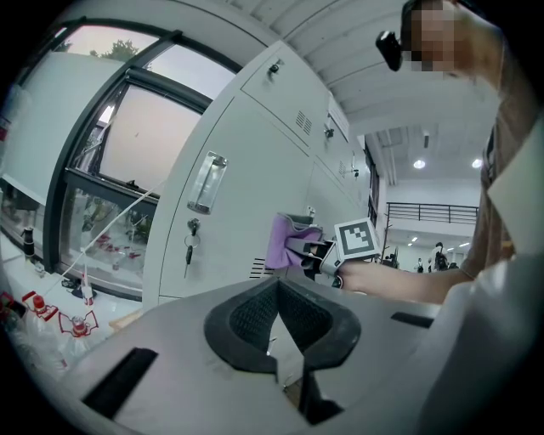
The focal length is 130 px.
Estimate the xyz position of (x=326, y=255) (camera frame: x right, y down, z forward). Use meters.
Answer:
(0.092, 0.068, 0.208)

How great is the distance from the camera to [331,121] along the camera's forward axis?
0.460m

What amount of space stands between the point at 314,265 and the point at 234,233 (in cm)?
18.6

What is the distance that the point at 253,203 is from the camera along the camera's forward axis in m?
0.264

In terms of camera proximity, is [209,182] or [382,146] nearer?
[209,182]

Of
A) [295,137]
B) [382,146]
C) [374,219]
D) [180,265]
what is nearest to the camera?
[180,265]

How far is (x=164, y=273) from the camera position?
166 mm

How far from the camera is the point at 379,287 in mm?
163

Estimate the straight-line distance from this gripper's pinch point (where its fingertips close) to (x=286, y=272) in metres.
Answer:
0.252

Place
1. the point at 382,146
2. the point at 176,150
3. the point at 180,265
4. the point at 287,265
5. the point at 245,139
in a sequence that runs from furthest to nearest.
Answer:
1. the point at 382,146
2. the point at 176,150
3. the point at 287,265
4. the point at 245,139
5. the point at 180,265

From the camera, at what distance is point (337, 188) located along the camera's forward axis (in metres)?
0.495

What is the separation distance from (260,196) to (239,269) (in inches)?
6.38

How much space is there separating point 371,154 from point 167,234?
5696mm

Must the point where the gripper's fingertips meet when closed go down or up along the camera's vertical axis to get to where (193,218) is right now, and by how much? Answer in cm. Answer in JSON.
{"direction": "up", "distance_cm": 4.9}

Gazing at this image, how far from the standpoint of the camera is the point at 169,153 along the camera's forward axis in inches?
29.08

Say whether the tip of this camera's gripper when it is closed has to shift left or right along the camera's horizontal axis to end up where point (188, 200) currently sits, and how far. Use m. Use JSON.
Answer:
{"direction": "left", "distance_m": 0.148}

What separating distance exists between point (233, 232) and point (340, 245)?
0.197 metres

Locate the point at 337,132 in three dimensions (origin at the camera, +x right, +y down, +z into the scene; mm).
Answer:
(289, -385, 488)

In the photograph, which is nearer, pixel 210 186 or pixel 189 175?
pixel 189 175

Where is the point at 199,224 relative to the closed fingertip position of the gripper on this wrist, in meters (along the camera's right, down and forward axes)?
(-0.135, -0.039, 0.091)

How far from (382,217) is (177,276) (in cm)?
580.4

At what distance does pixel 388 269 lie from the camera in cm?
17.6

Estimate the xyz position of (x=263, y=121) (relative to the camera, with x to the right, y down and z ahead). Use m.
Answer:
(-0.024, -0.221, 0.260)

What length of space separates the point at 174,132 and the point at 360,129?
2068 millimetres

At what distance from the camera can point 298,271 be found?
37.2cm

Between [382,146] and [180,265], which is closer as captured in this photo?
[180,265]

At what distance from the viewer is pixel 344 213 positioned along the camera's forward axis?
1.802 ft
